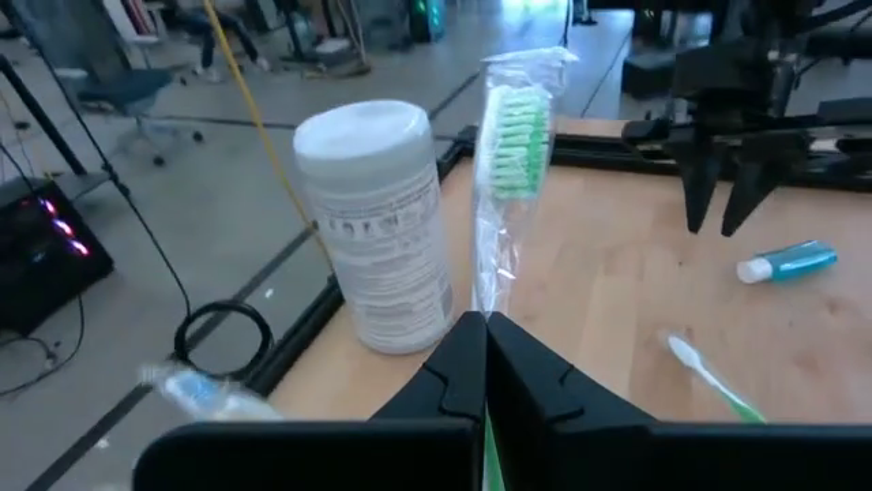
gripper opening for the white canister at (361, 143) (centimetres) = 9.5
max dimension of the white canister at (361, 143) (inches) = 8.7
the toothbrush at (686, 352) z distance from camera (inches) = 14.7
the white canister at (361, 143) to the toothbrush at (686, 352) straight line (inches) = 12.5
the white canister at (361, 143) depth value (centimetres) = 30.2
